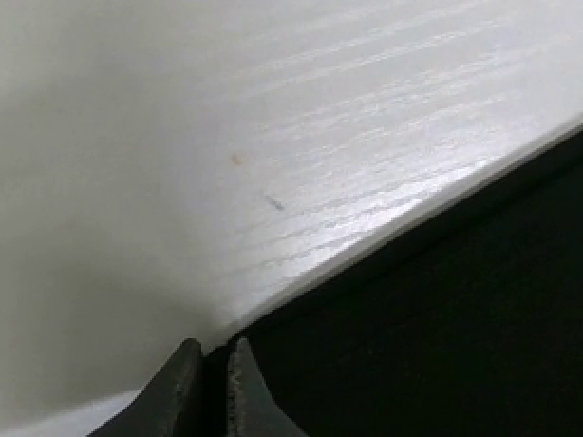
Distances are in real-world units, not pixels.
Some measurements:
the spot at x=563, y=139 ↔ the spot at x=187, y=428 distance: 4 in
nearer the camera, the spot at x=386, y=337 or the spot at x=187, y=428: The spot at x=187, y=428
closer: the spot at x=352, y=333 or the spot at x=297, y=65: The spot at x=297, y=65
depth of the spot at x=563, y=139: 7 in
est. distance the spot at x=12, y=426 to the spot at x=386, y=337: 3 in
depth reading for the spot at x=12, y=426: 5 in
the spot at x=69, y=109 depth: 5 in
